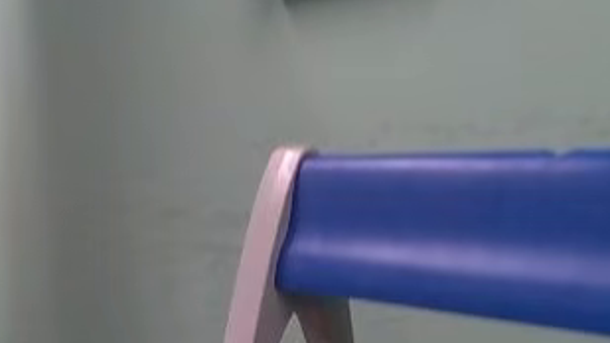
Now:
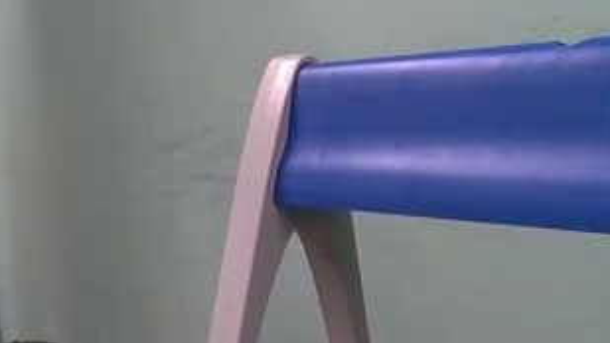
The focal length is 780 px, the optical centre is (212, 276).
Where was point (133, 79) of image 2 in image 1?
[136, 148]
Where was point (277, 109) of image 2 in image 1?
[280, 198]
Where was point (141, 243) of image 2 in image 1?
[137, 307]
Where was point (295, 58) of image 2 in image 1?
[297, 149]
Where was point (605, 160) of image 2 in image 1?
[589, 265]
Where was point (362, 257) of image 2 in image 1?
[356, 330]
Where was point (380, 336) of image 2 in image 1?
out of view
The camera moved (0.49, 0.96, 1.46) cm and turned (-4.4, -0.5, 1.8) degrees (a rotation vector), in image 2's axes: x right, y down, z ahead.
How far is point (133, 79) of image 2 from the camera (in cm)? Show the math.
In image 1: (136, 148)
Lens distortion: small
With the camera's turn undone = (136, 148) rotated by (4.4, 0.5, -1.8) degrees = (137, 88)
Parallax in y = 88 − 79 = 9 px, too small to triangulate
Depth by eye ≈ 116.8 cm
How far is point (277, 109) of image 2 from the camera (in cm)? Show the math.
In image 1: (280, 198)
Lens distortion: small
With the camera's turn undone = (280, 198) rotated by (4.4, 0.5, -1.8) degrees = (284, 135)
Parallax in y = 135 − 109 = 26 px
Pixels from centre = 135 − 276 = -141 px
Depth = (focal length × move down − pixels from centre × move ahead) ÷ parallax = (780 × 0.96 − (-141) × 1.46) ÷ 26 = (748.8 − (-205.86)) ÷ 26 = 954.66 ÷ 26 = 36.7 cm
